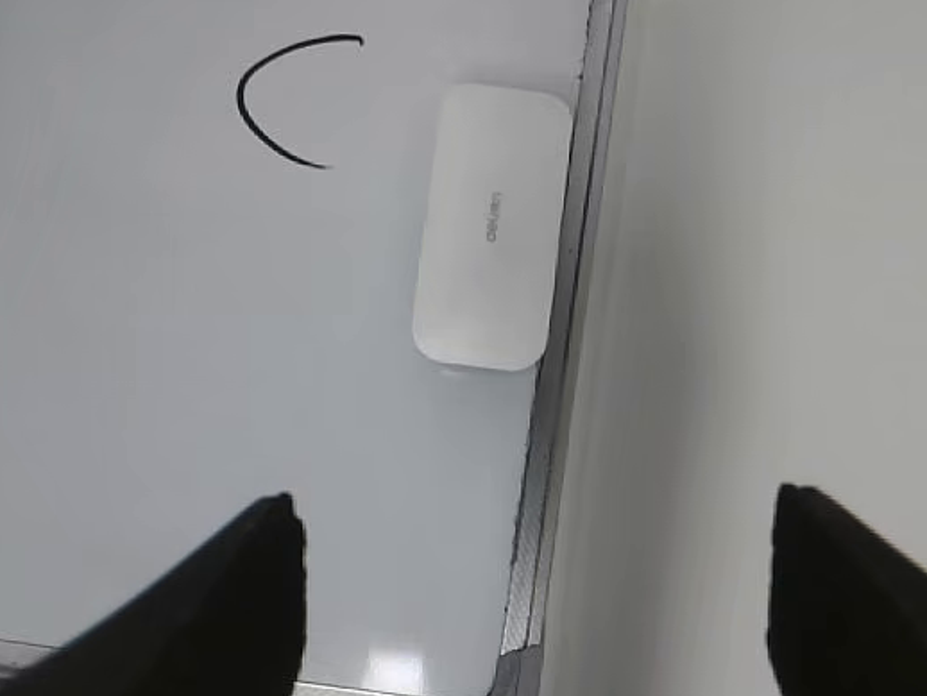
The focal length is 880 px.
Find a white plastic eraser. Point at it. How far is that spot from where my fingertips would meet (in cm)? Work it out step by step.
Where the fingertips would meet: at (536, 552), depth ≈ 12.1 cm
White plastic eraser: at (491, 247), depth ≈ 42.1 cm
Ahead = object depth - fingertip depth = 42.1 - 12.1 = 30.0 cm
Right of the fingertips ≈ -2.4 cm
Down from the fingertips ≈ -8.3 cm
Straight-line distance = √(ahead² + right² + down²) = √(30.0² + (-2.4)² + (-8.3)²) = 31.2 cm
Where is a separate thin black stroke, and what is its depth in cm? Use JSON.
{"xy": [331, 38], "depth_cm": 44.7}
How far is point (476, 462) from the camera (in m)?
0.412
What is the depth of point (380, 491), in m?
0.410
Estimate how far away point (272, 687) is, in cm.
10.6
